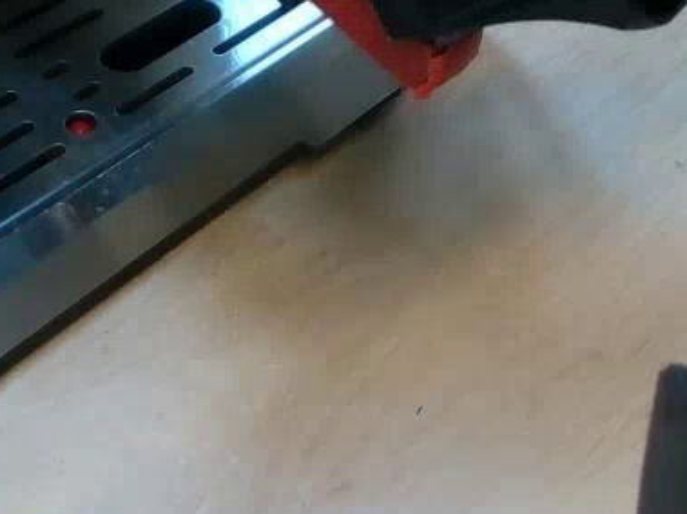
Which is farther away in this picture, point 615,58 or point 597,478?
Point 615,58 sits farther back.
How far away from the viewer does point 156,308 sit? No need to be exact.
I'd say 394 mm.
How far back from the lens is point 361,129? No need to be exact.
Maybe 473 mm.
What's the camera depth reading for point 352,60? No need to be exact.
Point 352,60 sits about 431 mm away.
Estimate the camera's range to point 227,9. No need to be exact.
422 mm, roughly.
